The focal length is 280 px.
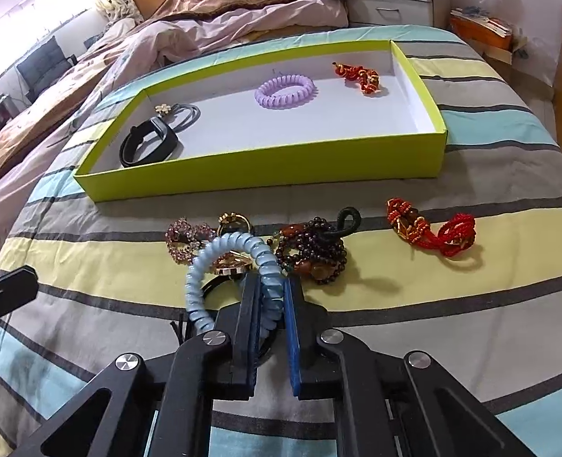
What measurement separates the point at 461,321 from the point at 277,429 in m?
0.093

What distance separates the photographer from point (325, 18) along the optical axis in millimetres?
855

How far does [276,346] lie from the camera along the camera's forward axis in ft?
0.397

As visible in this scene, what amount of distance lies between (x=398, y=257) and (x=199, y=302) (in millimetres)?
102

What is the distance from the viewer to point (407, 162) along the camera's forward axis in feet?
0.473

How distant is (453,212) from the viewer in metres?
0.135

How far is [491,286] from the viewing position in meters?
0.108

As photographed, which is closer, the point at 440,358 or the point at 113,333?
the point at 440,358

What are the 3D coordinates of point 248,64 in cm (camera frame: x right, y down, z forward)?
(-3.1, -16.4, 24.8)

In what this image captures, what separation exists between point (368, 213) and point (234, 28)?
0.886 meters

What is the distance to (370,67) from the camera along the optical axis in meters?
0.227

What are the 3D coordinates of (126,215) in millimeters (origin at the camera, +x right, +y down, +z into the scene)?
(-119, -9, 196)

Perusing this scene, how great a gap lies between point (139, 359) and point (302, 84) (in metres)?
0.249

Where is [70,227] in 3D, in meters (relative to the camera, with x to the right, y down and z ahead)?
(-0.192, 0.002, 0.207)

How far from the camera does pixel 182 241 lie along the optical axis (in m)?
0.167

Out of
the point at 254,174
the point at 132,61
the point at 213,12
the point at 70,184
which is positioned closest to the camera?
the point at 254,174

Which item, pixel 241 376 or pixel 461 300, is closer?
pixel 241 376

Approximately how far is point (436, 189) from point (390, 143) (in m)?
0.041

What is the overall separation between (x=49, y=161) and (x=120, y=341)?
601 millimetres

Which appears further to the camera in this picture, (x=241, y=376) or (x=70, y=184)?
(x=70, y=184)

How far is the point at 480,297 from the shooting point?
0.354 feet

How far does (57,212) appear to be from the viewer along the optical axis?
227mm

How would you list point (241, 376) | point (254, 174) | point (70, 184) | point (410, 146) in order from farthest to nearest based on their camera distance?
1. point (70, 184)
2. point (254, 174)
3. point (410, 146)
4. point (241, 376)
